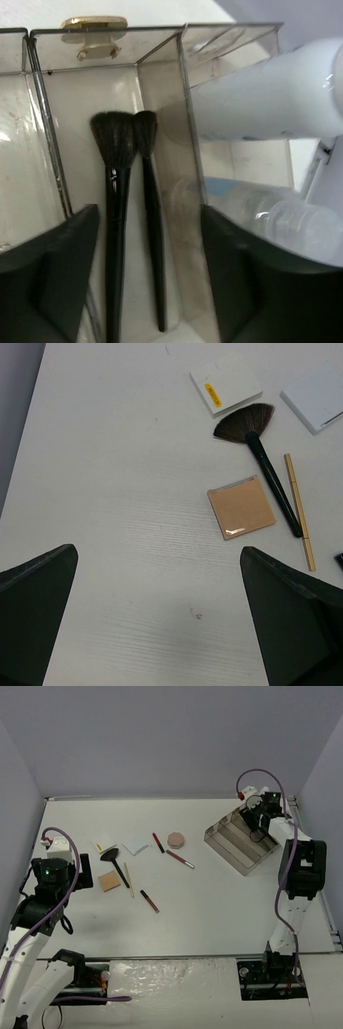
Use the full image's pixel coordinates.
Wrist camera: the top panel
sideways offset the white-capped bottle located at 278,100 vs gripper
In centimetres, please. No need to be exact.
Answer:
6 cm to the right
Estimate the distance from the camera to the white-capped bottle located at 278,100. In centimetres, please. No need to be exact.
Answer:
13 cm
